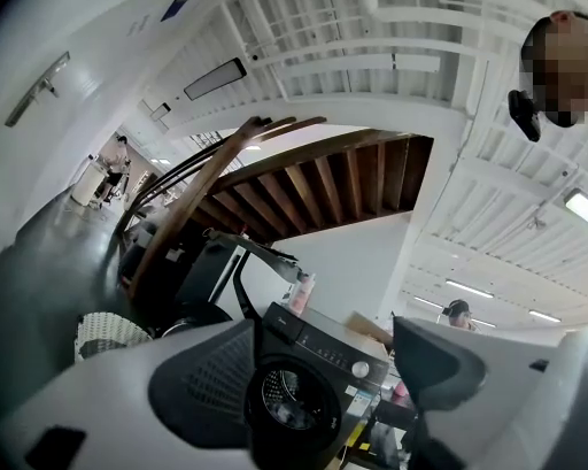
estimated depth of the spot at pixel column 440, row 156: 1.05 metres
the spot at pixel column 347, row 78 distance from lens: 1.14 metres
the spot at pixel column 333, row 187 camera range: 1.80 metres
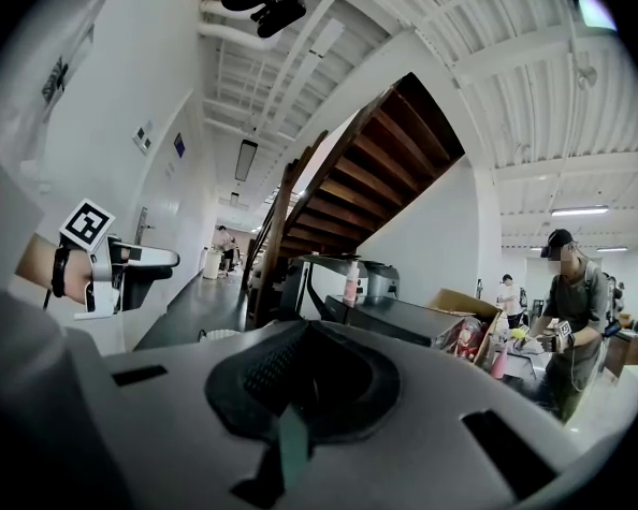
estimated depth of the spot at pixel column 379, row 214: 2.05 metres
the spot at pixel column 205, row 200 distance from lens: 2.75 metres
the spot at pixel column 397, row 201 camera range: 1.89 metres
